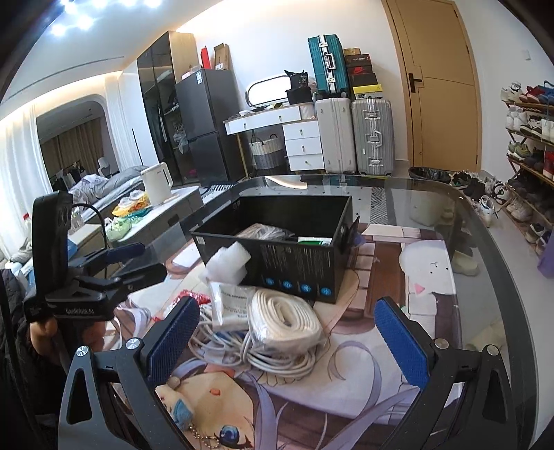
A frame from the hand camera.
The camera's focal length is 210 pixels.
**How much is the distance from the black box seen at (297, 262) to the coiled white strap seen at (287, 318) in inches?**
2.2

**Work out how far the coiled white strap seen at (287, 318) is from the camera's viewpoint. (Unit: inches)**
6.9

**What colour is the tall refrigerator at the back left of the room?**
The refrigerator is dark grey.

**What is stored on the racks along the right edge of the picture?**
Pairs of shoes are stored on the racks.

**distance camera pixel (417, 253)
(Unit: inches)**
10.2

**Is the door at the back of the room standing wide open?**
No, it's closed.

